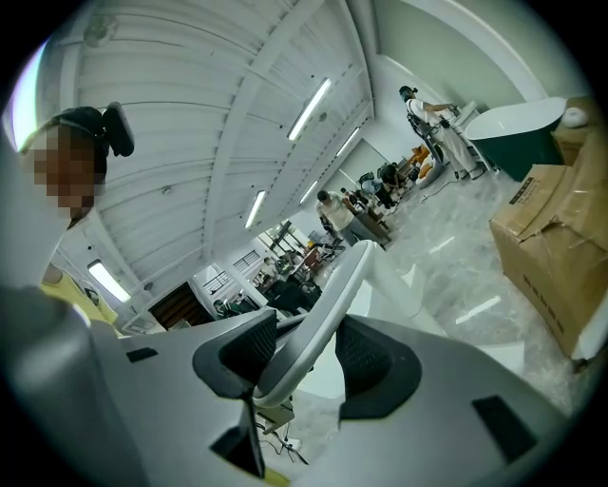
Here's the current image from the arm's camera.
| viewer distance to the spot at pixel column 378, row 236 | 8.1 feet |
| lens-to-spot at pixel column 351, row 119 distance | 11.5 feet |
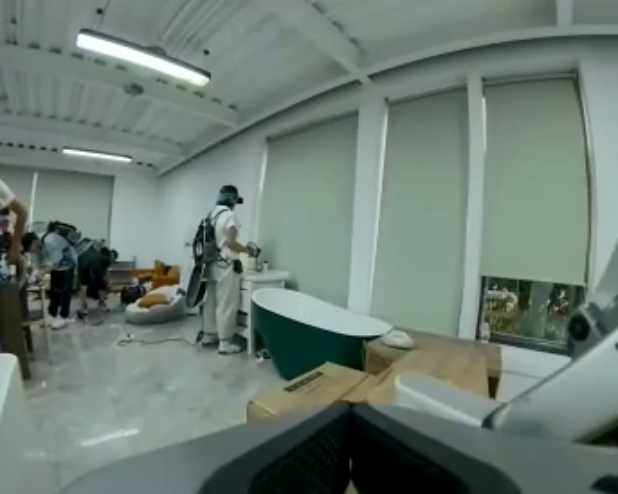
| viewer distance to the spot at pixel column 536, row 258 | 5.0 feet |
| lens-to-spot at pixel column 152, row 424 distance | 4.3 feet |
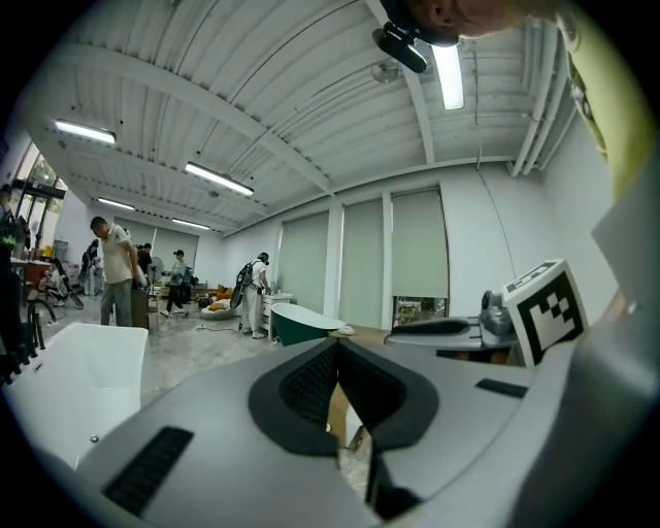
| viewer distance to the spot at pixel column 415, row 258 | 6.7 feet |
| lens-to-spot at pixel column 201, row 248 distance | 15.0 feet |
